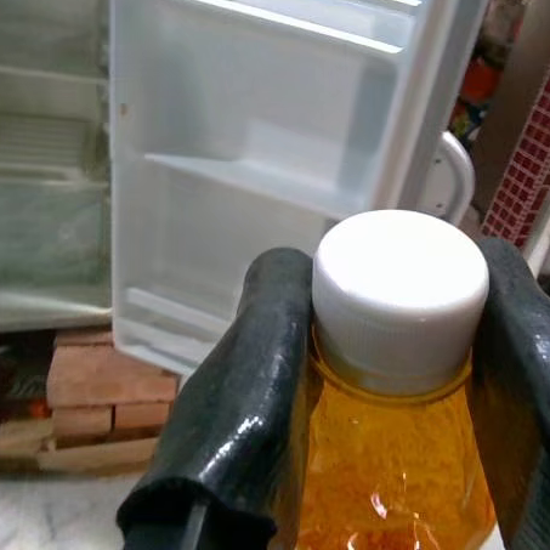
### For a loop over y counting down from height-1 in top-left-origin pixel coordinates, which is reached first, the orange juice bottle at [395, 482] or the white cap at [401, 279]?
the orange juice bottle

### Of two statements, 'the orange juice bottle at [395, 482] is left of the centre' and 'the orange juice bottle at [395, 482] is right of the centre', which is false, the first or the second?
the first

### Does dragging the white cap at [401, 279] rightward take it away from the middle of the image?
yes

